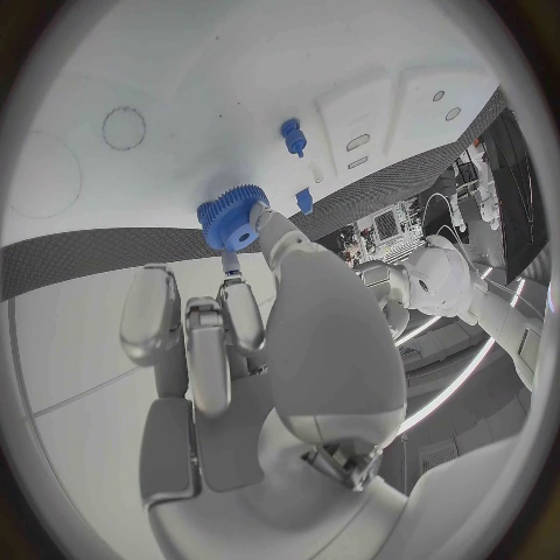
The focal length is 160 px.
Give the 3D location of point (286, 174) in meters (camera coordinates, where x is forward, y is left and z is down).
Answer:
(0.153, -0.011, -0.090)

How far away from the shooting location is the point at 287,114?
8.3 centimetres

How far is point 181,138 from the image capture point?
0.069 m

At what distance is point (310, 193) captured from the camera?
216 mm

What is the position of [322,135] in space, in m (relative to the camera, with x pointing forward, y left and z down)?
(0.110, -0.040, -0.099)

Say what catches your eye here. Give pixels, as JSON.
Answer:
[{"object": "blue gear", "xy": [232, 221]}]

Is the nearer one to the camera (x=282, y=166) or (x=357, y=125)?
(x=357, y=125)

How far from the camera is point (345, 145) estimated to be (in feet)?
0.400

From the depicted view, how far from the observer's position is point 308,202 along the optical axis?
0.656 ft

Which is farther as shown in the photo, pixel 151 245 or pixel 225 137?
pixel 151 245

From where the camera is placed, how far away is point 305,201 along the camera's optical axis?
20.0 centimetres

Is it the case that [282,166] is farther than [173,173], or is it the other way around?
[282,166]

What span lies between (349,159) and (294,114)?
94 mm

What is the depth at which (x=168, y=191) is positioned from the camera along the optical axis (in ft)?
0.339

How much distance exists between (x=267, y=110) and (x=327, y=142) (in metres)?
0.069

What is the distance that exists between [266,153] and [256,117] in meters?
0.036

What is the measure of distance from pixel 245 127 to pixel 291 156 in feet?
0.186

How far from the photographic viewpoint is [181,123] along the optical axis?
6.0 cm
